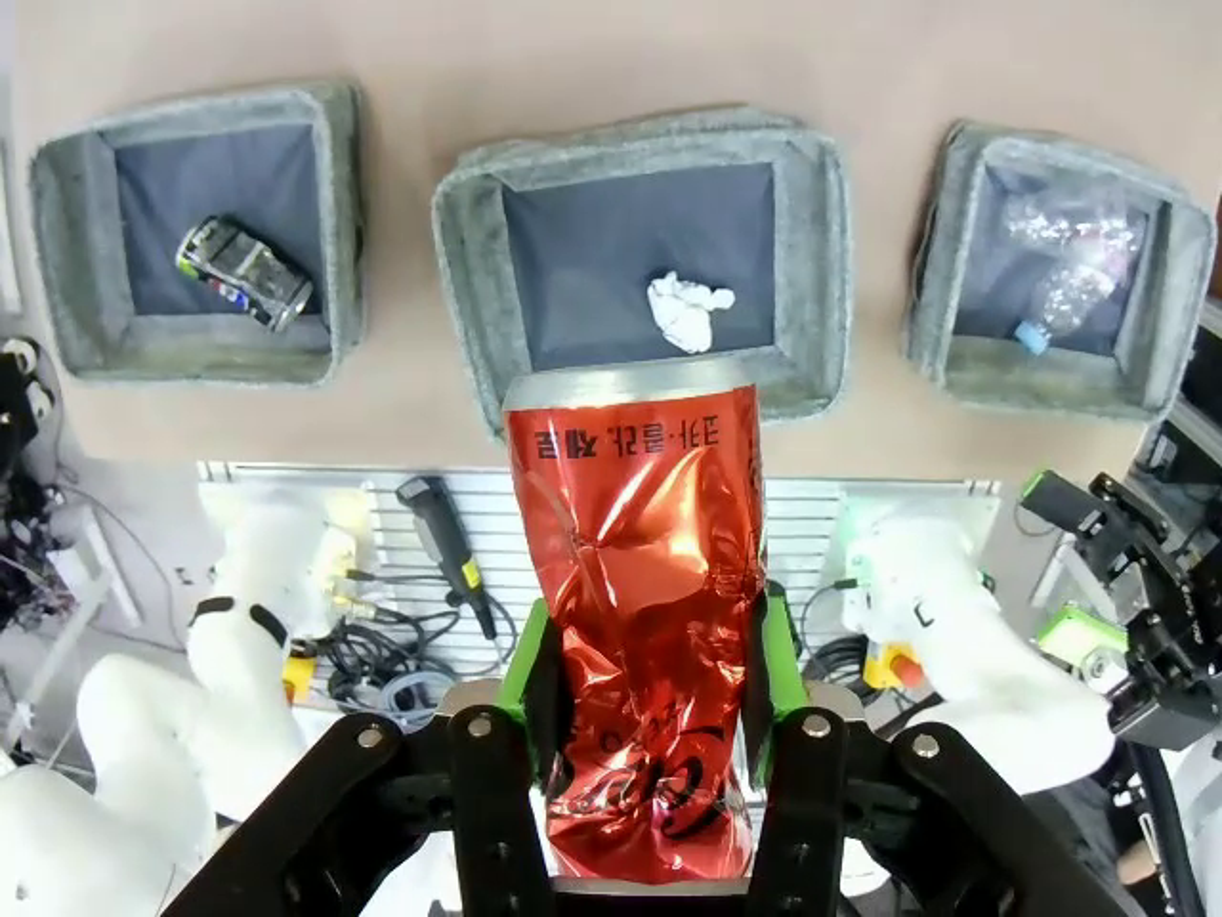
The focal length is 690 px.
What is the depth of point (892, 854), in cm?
9.9
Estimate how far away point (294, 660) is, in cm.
80.8
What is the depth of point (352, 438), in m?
0.56
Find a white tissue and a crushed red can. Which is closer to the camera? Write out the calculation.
White tissue: at (680, 304), depth ≈ 53.2 cm
Crushed red can: at (638, 491), depth ≈ 13.1 cm
Comparison: 13.1 < 53.2
Closer to the camera: crushed red can
